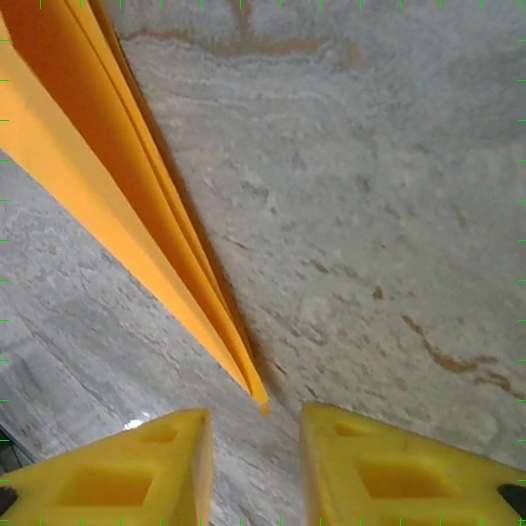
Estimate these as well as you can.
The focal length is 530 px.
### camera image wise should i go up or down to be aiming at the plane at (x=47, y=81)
Up

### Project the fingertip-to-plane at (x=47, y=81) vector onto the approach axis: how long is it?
~3.3 centimeters

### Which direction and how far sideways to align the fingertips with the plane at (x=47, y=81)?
3.9 centimeters left

